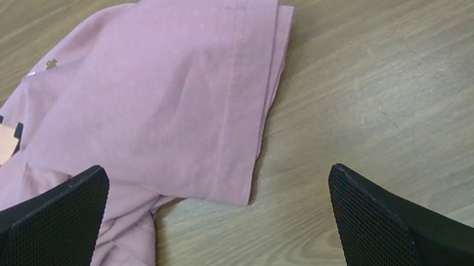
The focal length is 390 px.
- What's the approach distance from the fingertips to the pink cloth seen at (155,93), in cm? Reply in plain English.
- Measured along the approach axis, the fingertips are short of the pink cloth by 10.1 cm.
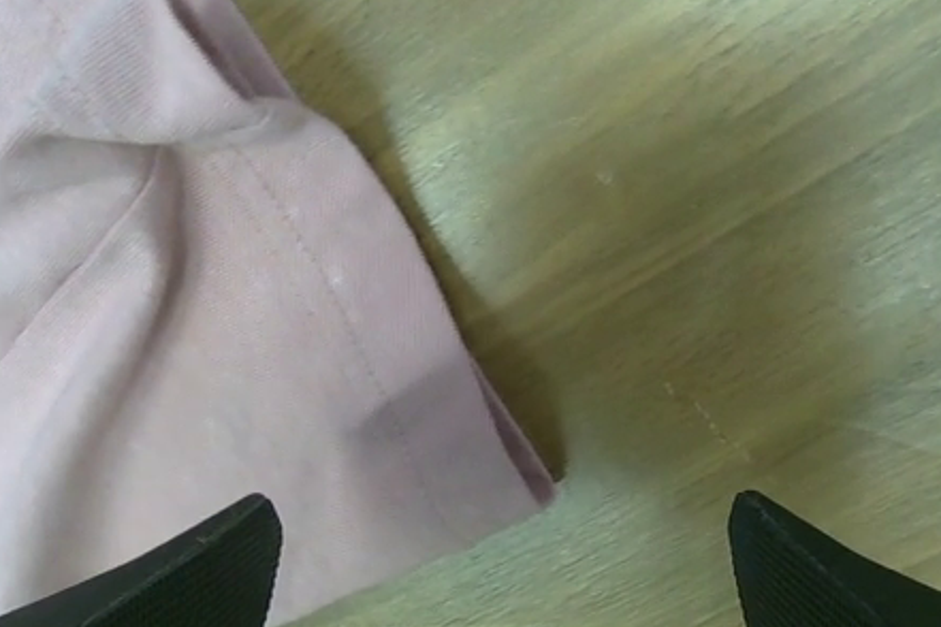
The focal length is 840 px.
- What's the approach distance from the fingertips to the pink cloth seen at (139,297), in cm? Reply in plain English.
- Measured along the approach axis, the fingertips are short of the pink cloth by 4.5 cm.
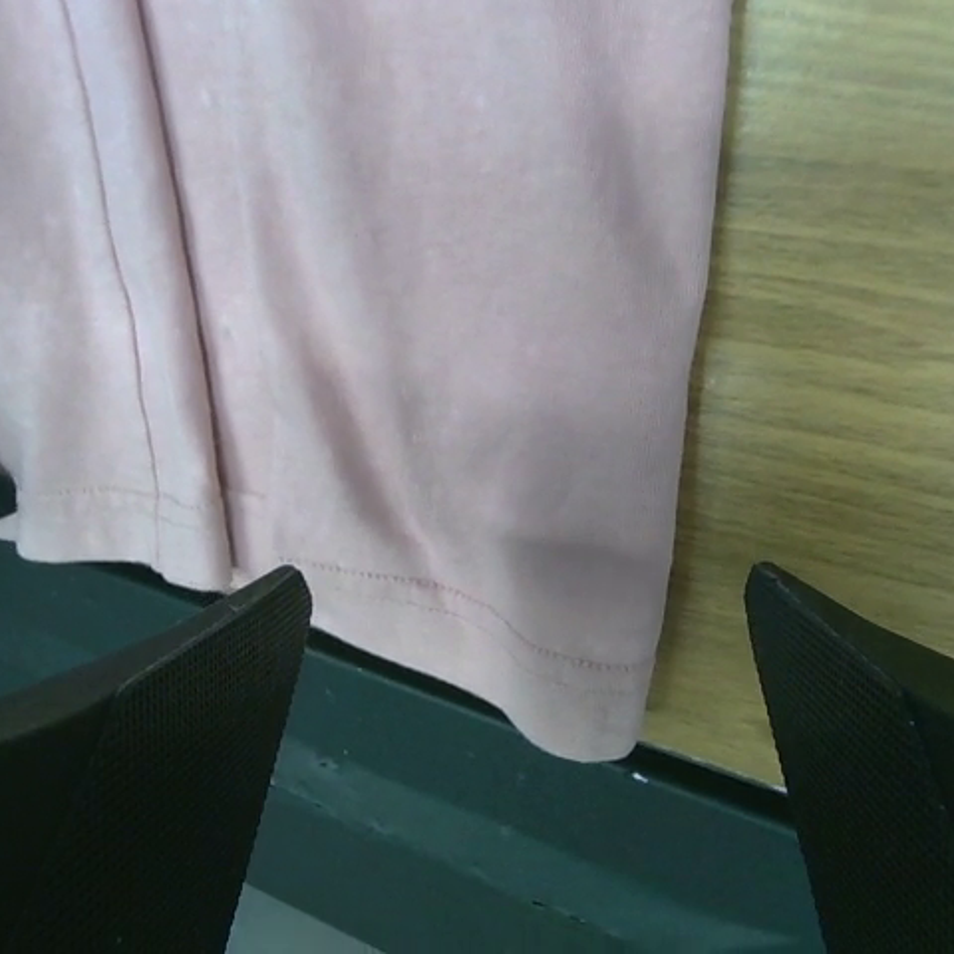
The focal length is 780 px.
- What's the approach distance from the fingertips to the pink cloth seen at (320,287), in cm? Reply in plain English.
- Measured along the approach axis, the fingertips are short of the pink cloth by 7.8 cm.
